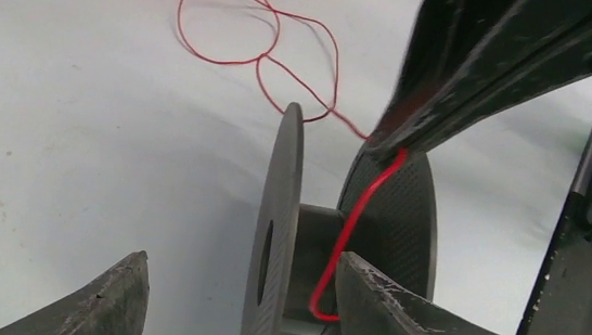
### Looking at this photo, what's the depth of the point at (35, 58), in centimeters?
around 43.0 centimeters

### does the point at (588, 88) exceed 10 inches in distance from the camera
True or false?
true

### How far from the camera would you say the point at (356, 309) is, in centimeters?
around 11.9 centimeters

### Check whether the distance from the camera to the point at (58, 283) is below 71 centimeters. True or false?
true

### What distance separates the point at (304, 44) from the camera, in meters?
around 0.498 meters

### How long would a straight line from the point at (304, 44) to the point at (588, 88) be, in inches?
around 12.4 inches

